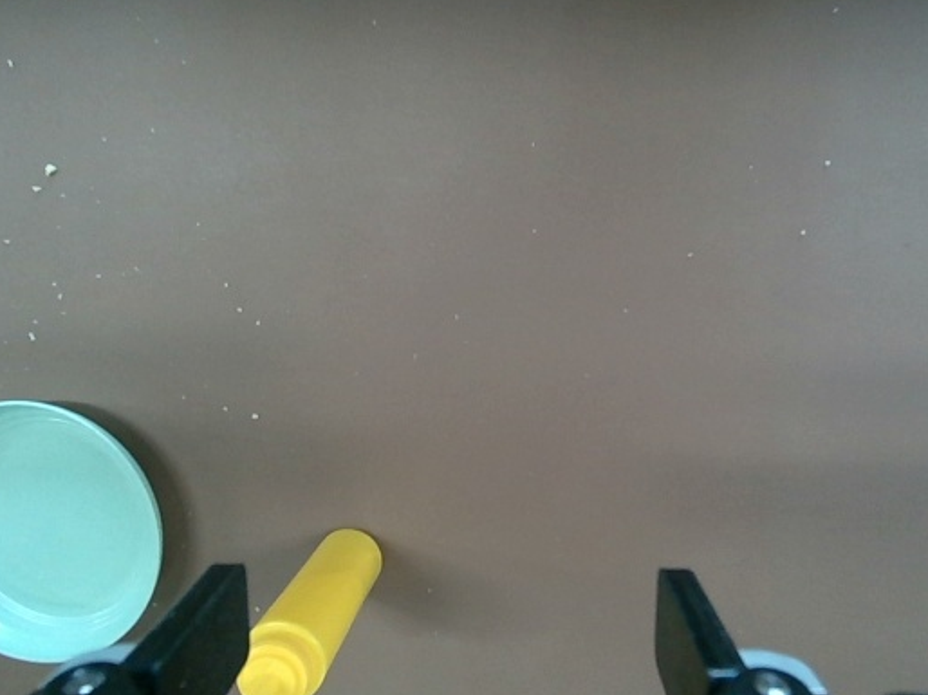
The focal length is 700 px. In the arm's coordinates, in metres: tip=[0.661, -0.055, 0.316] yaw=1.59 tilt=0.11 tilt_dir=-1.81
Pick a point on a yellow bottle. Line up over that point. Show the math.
Yellow bottle: pixel (296, 638)
Going straight down, the gripper lands at: (535, 377)
Offset right in the picture: about -0.123 m
Offset up in the picture: about -0.124 m
Picture right, in the arm's axes = (cos(yaw), sin(yaw)) = (cos(1.59), sin(1.59)) = (-0.019, 1.000)
Picture up, in the arm's axes = (-sin(yaw), cos(yaw)) = (-1.000, -0.019)
Move = offset right * picture right + offset up * picture up = -0.123 * (-0.019, 1.000) + (-0.124) * (-1.000, -0.019) = (0.126, -0.121) m
Goal = tip + move = (0.661, -0.055) + (0.126, -0.121) = (0.787, -0.176) m
Distance to move = sqrt(0.126^2 + (-0.121)^2) = 0.175 m
Lined up to begin with (within 0.02 m)? 0.175 >= 0.02, so no
